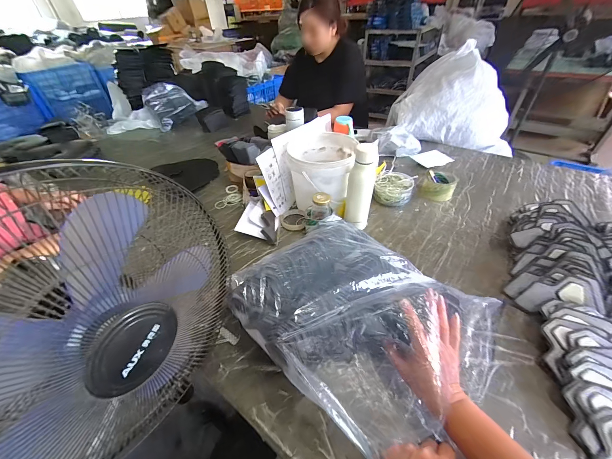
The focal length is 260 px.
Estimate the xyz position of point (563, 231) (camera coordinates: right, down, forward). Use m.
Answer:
(0.586, 0.005, 0.584)

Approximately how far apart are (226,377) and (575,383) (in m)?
0.581

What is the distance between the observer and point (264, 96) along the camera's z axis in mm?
1943

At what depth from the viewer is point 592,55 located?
1335 millimetres

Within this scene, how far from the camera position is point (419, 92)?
3.463 ft

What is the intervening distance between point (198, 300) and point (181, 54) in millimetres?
1858

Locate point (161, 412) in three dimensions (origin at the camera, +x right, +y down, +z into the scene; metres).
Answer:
(-0.245, 0.311, 0.436)

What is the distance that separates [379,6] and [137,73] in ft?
6.388

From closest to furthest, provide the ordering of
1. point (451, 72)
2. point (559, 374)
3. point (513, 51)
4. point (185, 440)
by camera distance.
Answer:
point (559, 374) < point (185, 440) < point (451, 72) < point (513, 51)

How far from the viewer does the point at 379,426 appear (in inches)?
15.72

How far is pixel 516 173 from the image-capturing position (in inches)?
34.81

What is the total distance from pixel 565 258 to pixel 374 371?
0.491 m

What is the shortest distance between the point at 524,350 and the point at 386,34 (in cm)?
258.8

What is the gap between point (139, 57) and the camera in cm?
139.6

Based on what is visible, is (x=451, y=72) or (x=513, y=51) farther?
(x=513, y=51)

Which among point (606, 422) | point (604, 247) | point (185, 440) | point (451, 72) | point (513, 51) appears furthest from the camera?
point (513, 51)

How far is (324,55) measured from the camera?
120.5 cm

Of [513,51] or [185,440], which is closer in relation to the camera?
[185,440]

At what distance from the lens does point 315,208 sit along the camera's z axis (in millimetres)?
699

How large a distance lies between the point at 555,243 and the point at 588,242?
0.177ft

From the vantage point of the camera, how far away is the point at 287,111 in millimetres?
862

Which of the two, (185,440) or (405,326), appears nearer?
(405,326)

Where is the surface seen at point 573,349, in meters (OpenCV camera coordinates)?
(0.466, 0.209, 0.448)
